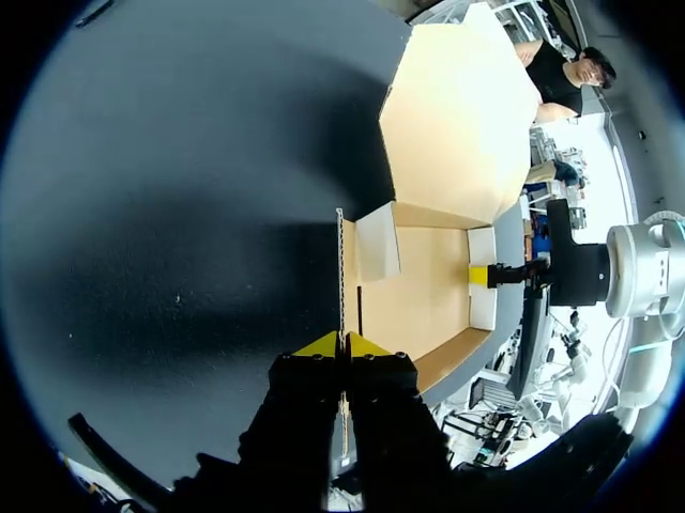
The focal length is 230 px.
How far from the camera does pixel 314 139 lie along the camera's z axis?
154 millimetres

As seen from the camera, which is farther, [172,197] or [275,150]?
[275,150]

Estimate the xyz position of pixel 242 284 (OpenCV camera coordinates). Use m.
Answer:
(-0.061, 0.020, 0.124)

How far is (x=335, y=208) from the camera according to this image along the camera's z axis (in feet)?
0.529

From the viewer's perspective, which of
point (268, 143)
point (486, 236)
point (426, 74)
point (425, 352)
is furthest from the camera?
point (486, 236)

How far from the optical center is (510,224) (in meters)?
0.412

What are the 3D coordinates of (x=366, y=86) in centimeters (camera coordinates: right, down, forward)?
(2.3, -17.1, 18.8)

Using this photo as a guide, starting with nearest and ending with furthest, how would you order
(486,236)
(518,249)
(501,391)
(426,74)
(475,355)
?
(426,74), (486,236), (475,355), (518,249), (501,391)

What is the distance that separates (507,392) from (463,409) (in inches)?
15.16

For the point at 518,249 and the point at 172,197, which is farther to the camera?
the point at 518,249

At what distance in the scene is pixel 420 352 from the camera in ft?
0.679

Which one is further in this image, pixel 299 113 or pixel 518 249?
pixel 518 249

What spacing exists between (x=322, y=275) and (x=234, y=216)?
0.070 metres

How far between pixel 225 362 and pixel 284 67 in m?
0.227

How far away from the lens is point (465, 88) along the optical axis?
0.110 meters

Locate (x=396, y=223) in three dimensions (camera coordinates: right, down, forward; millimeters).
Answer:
(44, -23, 186)

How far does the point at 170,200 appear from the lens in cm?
10.0

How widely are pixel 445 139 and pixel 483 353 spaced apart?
0.363m

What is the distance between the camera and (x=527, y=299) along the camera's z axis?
2.941 ft

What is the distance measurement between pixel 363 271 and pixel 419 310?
0.090 m

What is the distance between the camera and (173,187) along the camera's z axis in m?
0.101

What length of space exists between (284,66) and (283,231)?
0.474ft

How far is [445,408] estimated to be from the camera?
1482mm
